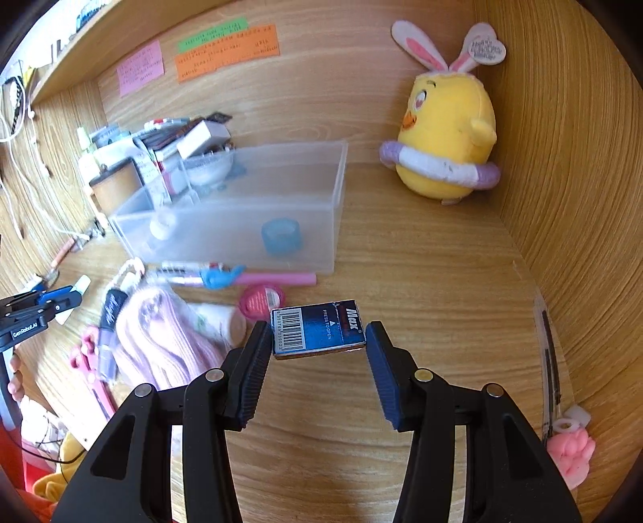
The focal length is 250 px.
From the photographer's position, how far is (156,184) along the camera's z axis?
0.277 m

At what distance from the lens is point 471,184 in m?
0.211

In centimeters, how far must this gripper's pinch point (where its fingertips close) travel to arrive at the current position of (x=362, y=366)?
5.1

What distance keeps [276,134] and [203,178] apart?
0.150 meters

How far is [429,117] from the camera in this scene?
8.57 inches

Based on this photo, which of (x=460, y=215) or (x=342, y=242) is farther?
(x=460, y=215)

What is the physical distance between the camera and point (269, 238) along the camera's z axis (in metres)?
0.201

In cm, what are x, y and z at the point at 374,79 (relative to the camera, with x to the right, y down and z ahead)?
(9.0, -29.4, 29.9)

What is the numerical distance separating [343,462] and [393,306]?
0.401 ft

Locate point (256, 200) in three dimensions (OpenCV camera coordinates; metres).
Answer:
(-0.086, -0.094, 0.337)

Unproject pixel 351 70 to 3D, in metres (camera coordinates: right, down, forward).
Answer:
(0.054, -0.307, 0.295)

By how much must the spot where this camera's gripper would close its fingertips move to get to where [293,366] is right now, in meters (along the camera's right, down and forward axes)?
(-0.017, 0.032, 0.032)

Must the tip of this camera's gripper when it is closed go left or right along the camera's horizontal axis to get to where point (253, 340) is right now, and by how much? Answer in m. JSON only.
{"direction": "left", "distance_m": 0.028}

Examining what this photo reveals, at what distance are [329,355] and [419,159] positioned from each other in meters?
0.208

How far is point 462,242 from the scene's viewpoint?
235mm

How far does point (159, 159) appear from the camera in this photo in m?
0.336

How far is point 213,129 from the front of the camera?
1.140 feet

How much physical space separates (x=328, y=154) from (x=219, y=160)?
155mm

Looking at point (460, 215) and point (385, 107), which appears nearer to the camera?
point (460, 215)

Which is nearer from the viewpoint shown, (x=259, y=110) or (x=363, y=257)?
(x=363, y=257)

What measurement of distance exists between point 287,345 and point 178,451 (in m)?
0.104

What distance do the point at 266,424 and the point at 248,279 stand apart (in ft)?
0.369

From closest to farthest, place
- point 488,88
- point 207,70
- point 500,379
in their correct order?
point 500,379
point 488,88
point 207,70

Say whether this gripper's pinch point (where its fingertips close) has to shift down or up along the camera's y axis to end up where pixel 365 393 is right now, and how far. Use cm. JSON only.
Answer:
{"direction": "down", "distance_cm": 4.4}

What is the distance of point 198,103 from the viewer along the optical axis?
1.173 feet

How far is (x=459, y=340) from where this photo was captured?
0.158 meters

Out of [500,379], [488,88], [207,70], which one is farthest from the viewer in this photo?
[207,70]
